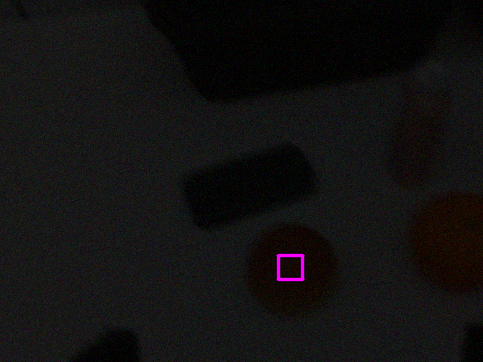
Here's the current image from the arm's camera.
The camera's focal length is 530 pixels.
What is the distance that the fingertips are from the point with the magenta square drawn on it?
Approximately 8 inches
